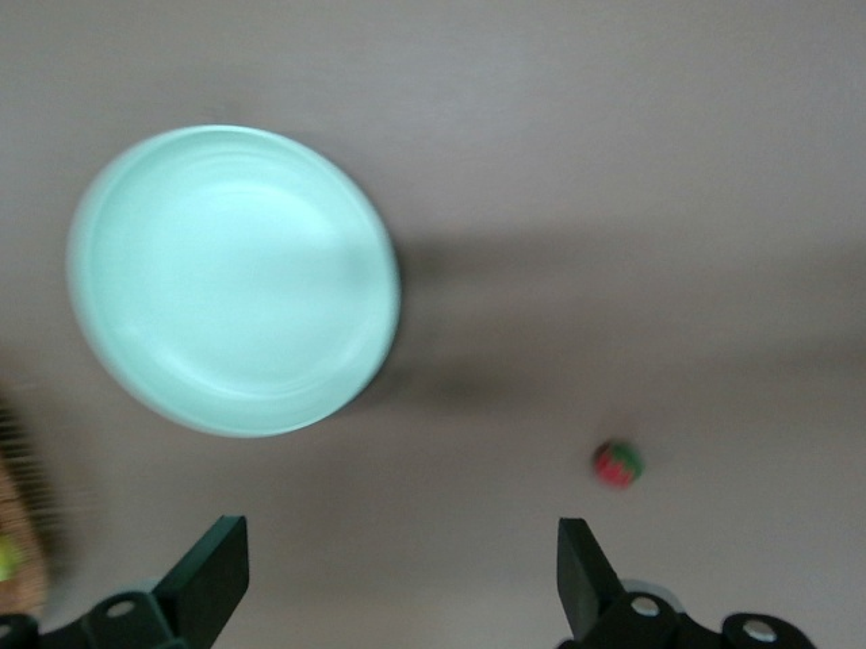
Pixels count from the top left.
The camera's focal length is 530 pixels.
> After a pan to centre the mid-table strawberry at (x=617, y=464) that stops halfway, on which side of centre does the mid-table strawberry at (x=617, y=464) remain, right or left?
right
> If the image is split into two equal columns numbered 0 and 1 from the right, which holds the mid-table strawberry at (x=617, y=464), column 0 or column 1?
column 0
